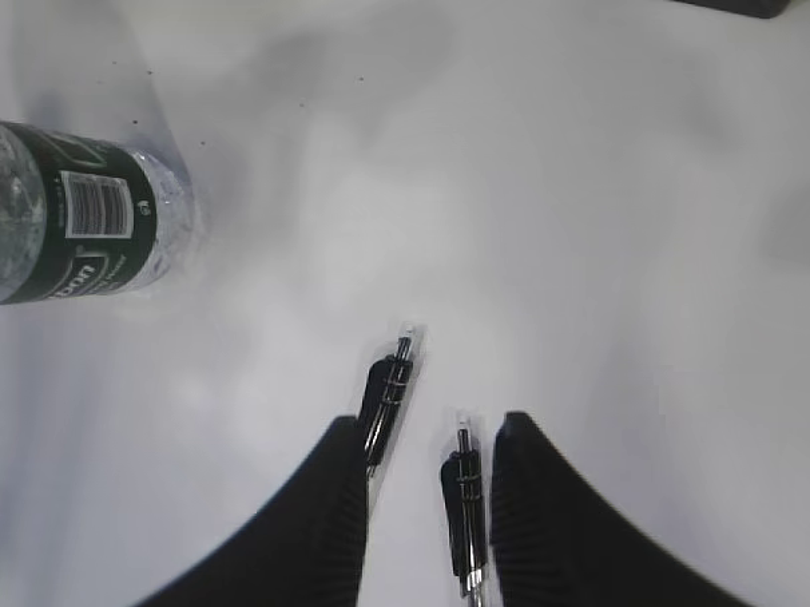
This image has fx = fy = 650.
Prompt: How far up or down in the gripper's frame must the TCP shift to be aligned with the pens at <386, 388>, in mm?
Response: Move 64 millimetres down.

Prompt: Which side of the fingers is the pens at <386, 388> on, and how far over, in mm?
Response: That's 12 millimetres left.

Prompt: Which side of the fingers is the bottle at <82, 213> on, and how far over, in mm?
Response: That's 107 millimetres left.

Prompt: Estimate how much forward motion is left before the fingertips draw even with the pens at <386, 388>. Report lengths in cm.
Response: 11.7 centimetres from the fingertips.

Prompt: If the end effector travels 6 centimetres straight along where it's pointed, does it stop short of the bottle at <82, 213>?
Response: yes

